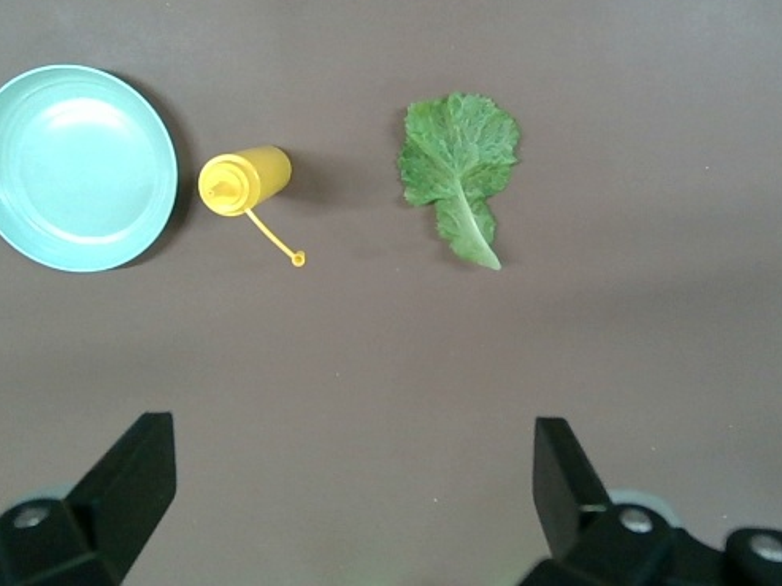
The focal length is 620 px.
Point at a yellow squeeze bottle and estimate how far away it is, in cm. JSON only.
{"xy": [248, 177], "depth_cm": 46.1}
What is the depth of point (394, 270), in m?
0.624
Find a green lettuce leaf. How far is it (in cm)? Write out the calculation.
Position in the image: (462, 161)
Edge pixels: (444, 240), (468, 94)
Span in pixels = √((468 − 444)² + (240 − 94)²) = 148 px
Actual span ≈ 14.2 cm
Distance from the camera = focal length × actual span / span in pixels = 620 × 14.2 / 148 = 59.5 cm
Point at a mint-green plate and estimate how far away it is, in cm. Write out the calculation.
Position in the image: (73, 167)
Edge pixels: (74, 65), (74, 272)
Span in pixels = 272 − 65 = 207 px
Actual span ≈ 20.0 cm
Distance from the camera = focal length × actual span / span in pixels = 620 × 20.0 / 207 = 59.9 cm
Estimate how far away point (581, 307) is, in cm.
62.9
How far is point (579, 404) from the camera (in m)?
0.646
